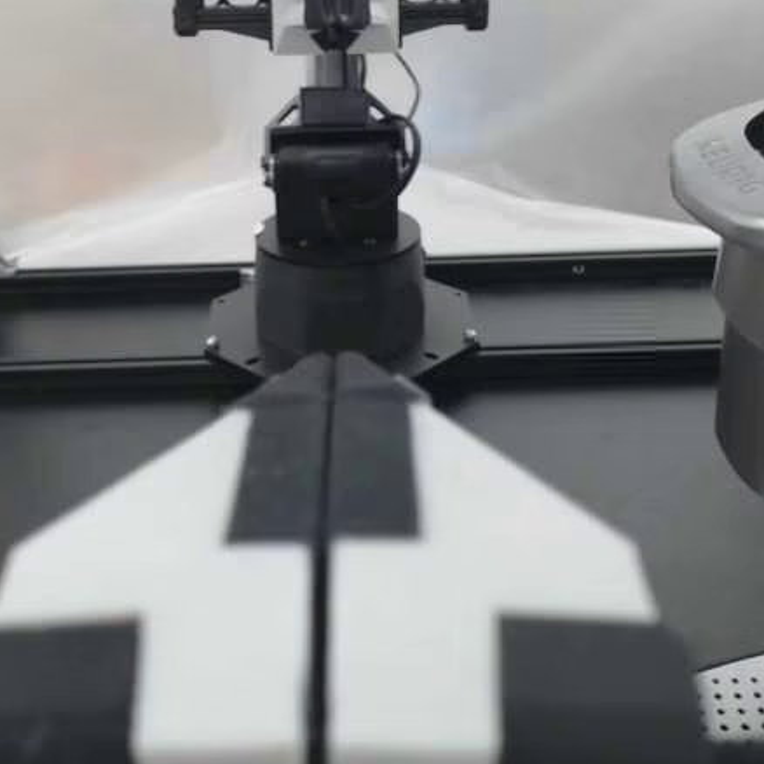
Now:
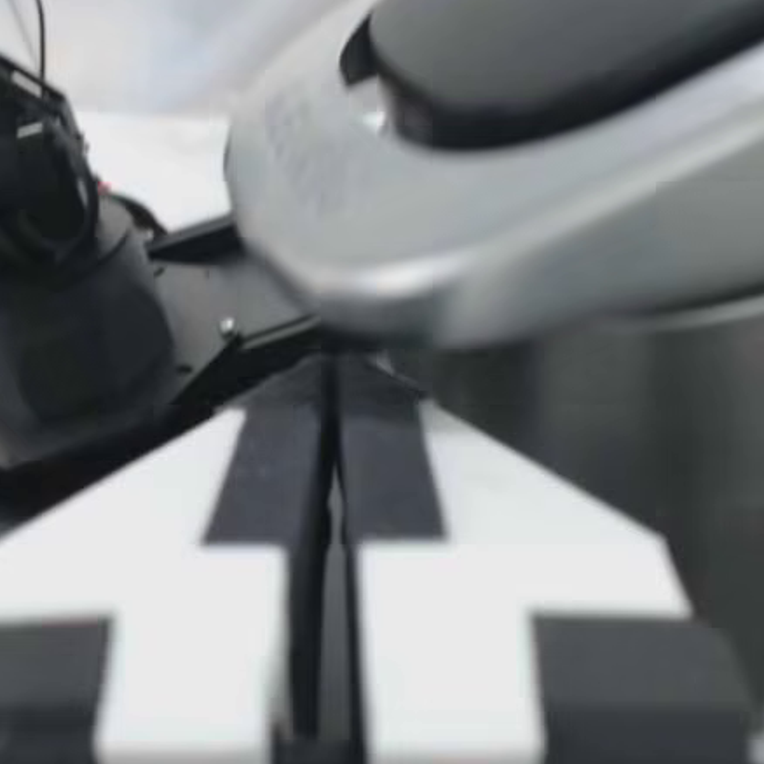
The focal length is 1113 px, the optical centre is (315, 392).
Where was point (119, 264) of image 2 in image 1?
[405, 262]
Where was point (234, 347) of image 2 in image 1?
[472, 351]
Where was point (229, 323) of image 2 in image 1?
[472, 332]
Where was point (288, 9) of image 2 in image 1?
[573, 107]
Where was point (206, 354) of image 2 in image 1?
[450, 350]
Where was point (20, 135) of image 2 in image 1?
[374, 143]
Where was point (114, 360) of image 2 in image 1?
[382, 331]
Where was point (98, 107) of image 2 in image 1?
hidden
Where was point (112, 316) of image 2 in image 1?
[391, 298]
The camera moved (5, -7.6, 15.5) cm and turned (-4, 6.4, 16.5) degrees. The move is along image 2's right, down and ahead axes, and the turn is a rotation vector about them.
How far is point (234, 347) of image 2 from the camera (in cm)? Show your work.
In image 1: (472, 351)
Lens distortion: small
Without the rotation = (472, 351) rotated by (4, -6.4, -16.5) degrees = (320, 249)
Parallax in y = 249 - 347 = -98 px
Pixels from centre = 249 - 392 = -143 px
Depth = (focal length × move down - pixels from centre × move ahead) / parallax = (1113 × (-7.6) - (-143) × 15.5) / (-98) = (-8458.8 - (-2216.5)) / (-98) = -6242.3 / (-98) = 63.7 cm
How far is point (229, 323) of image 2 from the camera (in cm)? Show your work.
In image 1: (472, 332)
Lens distortion: small
Without the rotation = (472, 332) rotated by (4, -6.4, -16.5) degrees = (314, 231)
Parallax in y = 231 - 323 = -92 px
Pixels from centre = 231 - 392 = -161 px
Depth = (focal length × move down - pixels from centre × move ahead) / parallax = (1113 × (-7.6) - (-161) × 15.5) / (-92) = (-8458.8 - (-2495.5)) / (-92) = -5963.3 / (-92) = 64.8 cm
